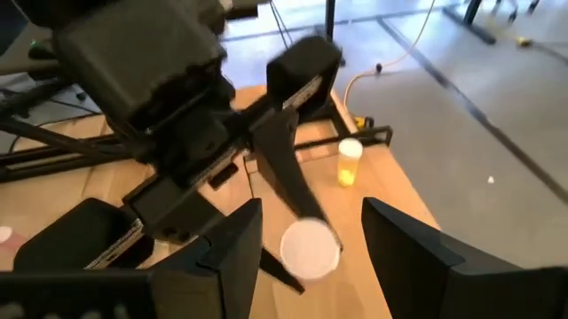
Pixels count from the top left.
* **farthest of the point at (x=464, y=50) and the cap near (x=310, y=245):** The point at (x=464, y=50)
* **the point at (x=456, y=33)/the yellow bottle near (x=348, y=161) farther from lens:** The point at (x=456, y=33)
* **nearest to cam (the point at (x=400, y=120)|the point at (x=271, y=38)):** The point at (x=400, y=120)
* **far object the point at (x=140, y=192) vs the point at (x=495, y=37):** The point at (x=495, y=37)
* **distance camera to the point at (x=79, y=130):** 2.2 feet
